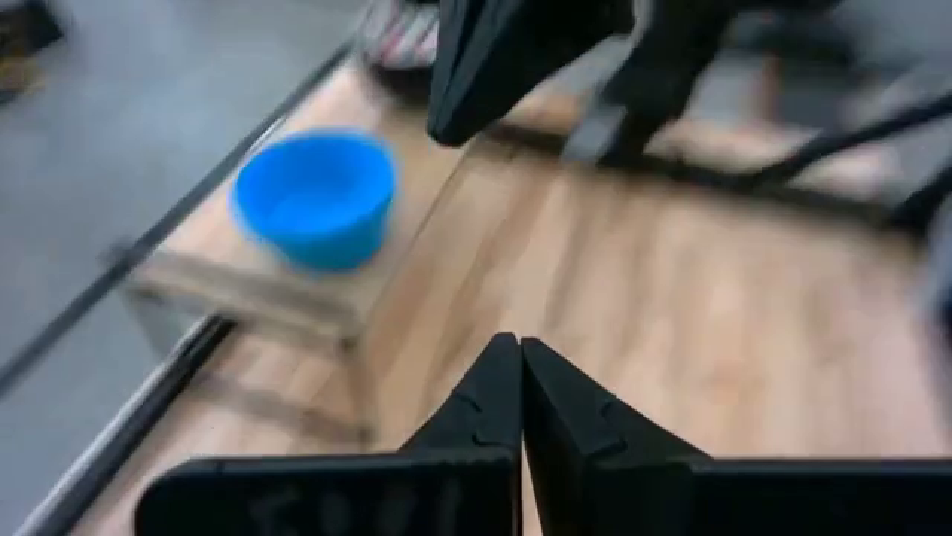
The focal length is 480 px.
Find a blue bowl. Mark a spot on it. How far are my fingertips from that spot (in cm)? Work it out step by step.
Where the fingertips would meet: at (524, 356), depth: about 11.0 cm
Blue bowl: at (313, 194), depth: about 40.0 cm
Ahead = object depth - fingertip depth = 40.0 - 11.0 = 29.0 cm
Right of the fingertips: about -14.9 cm
Down from the fingertips: about -8.4 cm
Total distance = sqrt(ahead^2 + right^2 + down^2) = sqrt(29.0^2 + (-14.9)^2 + (-8.4)^2) = 33.7 cm
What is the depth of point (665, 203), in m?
0.703
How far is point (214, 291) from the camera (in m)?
0.368
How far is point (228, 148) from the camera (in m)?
2.121
